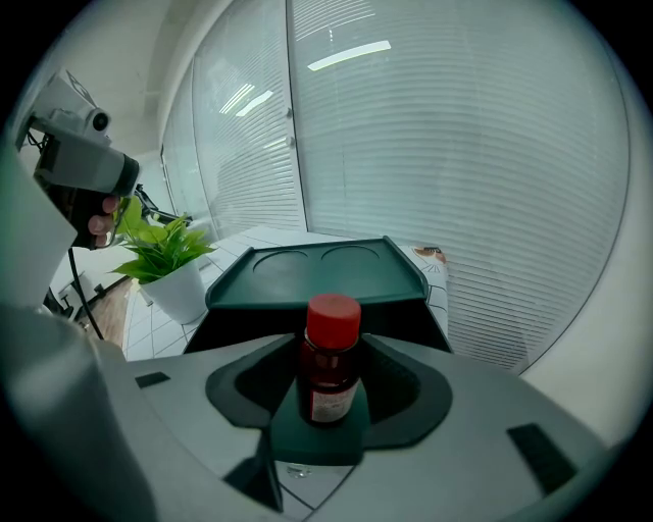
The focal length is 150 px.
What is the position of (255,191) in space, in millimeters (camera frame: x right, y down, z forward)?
(-362, -340, 696)

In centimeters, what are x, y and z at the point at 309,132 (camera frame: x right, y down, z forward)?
(-6.0, -42.1, 42.4)

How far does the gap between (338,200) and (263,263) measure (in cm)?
35.6

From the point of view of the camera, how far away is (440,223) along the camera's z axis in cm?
34.9

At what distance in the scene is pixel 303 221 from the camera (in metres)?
0.59

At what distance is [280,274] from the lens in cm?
20.2

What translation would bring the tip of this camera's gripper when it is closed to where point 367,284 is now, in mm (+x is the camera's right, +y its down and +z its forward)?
(52, -23, 64)

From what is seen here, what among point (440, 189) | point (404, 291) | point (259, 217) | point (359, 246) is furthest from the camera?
point (259, 217)

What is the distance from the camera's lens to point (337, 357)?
91 millimetres

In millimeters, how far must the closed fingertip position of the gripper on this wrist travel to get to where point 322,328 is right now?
17

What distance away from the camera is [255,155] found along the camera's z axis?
1.938ft

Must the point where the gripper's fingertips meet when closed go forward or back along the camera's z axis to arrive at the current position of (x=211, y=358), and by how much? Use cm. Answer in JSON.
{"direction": "back", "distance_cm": 5.0}

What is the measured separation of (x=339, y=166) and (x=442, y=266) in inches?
15.74

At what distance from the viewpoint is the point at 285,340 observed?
0.10m

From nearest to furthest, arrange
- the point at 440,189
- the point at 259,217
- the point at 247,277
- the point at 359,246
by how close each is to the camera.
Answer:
the point at 247,277 → the point at 359,246 → the point at 440,189 → the point at 259,217

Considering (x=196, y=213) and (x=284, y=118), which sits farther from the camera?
(x=196, y=213)

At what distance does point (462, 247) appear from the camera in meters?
0.34

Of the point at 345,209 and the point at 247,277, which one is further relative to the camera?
the point at 345,209

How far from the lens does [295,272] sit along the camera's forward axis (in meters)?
0.20

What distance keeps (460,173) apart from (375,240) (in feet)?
0.95

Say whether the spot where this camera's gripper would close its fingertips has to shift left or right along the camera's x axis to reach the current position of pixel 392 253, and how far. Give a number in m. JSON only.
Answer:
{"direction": "right", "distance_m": 0.104}

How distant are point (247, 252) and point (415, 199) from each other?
16.34 inches

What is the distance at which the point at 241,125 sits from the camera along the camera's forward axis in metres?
0.55

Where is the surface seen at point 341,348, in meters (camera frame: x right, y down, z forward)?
(0.009, 0.058, 0.091)

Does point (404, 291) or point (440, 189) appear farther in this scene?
point (440, 189)

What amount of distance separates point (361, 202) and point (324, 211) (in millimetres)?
143

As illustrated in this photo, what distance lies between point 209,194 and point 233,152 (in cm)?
57.8
